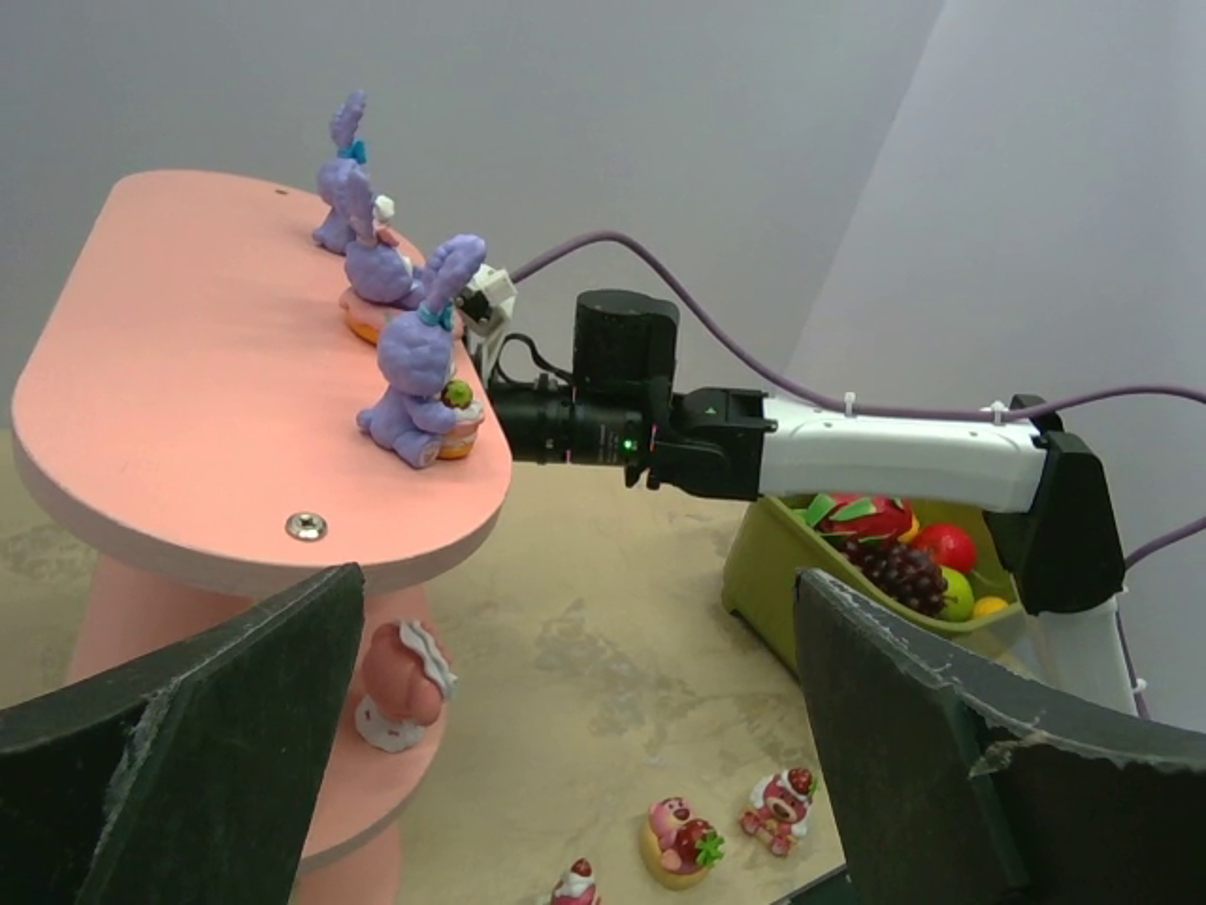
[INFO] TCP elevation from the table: 43.3 cm
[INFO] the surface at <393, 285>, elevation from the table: 39.3 cm
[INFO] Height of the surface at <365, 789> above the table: 19.4 cm
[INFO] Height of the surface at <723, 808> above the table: 0.0 cm
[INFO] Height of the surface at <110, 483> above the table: 36.4 cm
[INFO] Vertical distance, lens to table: 52.8 cm
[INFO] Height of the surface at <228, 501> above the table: 36.2 cm
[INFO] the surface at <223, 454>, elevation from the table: 36.2 cm
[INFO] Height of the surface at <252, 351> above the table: 36.3 cm
